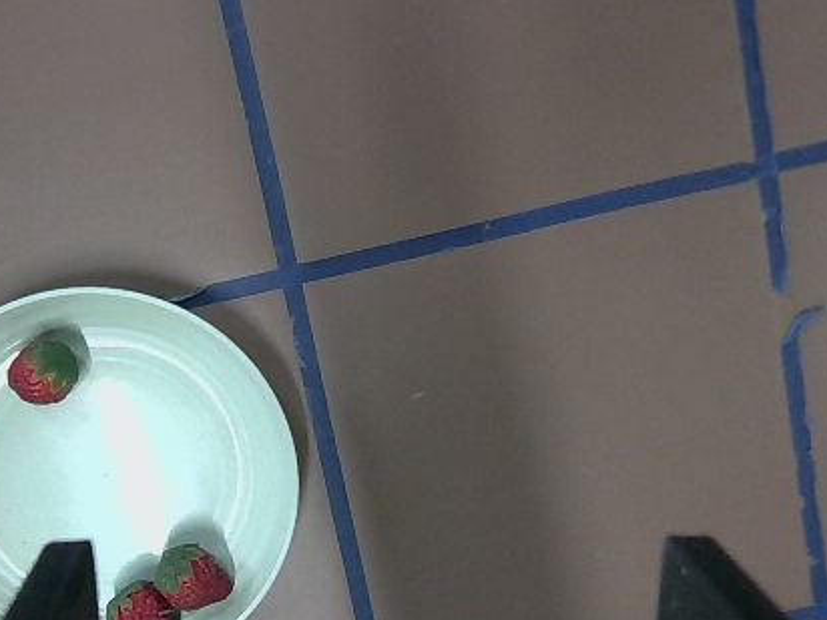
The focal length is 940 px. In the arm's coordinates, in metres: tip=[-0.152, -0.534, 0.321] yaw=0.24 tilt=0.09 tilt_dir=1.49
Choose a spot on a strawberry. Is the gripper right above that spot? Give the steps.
Strawberry: pixel (193, 578)
Going straight down, the gripper lands at: (329, 335)
Offset right in the image ≈ -0.068 m
Offset up in the image ≈ -0.115 m
Image right, in the arm's axes = (cos(yaw), sin(yaw)) = (cos(0.24), sin(0.24)) = (0.971, 0.238)
Image up, in the arm's axes = (-sin(yaw), cos(yaw)) = (-0.238, 0.971)
Move = offset right × image right + offset up × image up = -0.068 × (0.971, 0.238) + (-0.115) × (-0.238, 0.971) = (-0.039, -0.128) m
Goal = tip + move = (-0.152, -0.534) + (-0.039, -0.128) = (-0.191, -0.662) m
Length of the move = √((-0.039)² + (-0.128)²) = 0.134 m
Lined up (within 0.02 m)? 0.134 ≥ 0.02, so no
